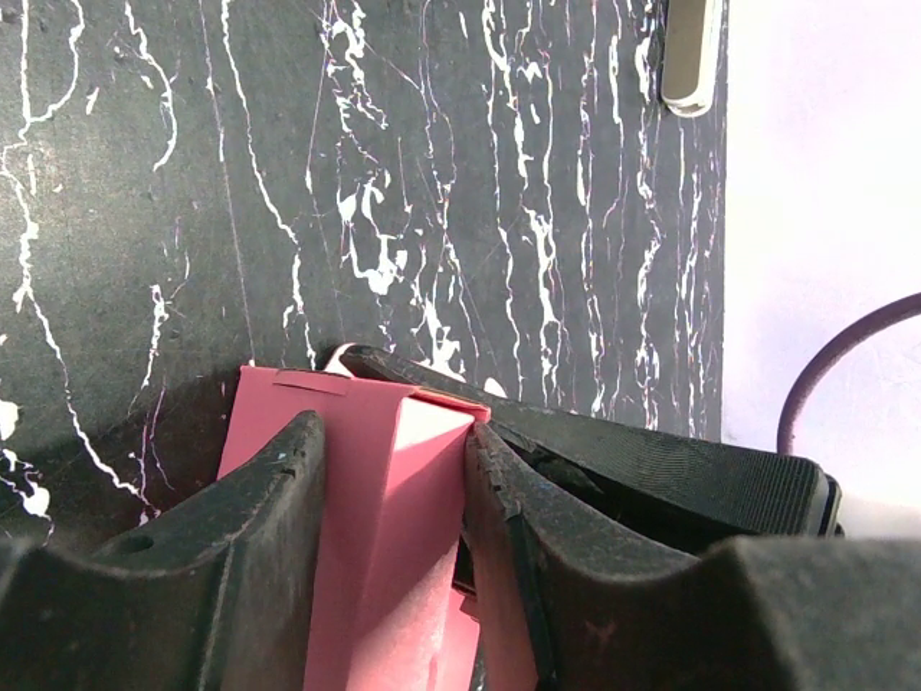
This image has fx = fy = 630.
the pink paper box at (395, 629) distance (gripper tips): 4.5 centimetres
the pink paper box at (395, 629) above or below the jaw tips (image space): below
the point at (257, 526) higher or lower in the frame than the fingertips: lower
